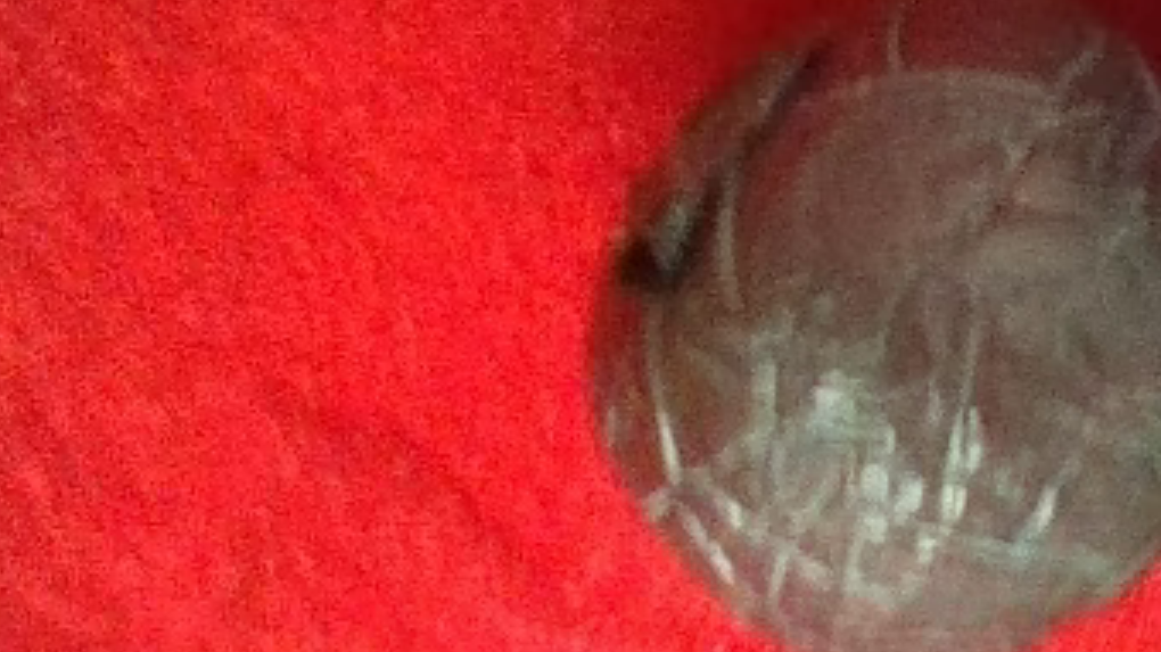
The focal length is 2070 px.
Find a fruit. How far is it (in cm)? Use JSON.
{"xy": [923, 329], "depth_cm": 15.6}
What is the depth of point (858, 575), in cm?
16.3
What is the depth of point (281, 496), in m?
0.21
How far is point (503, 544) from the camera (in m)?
0.22
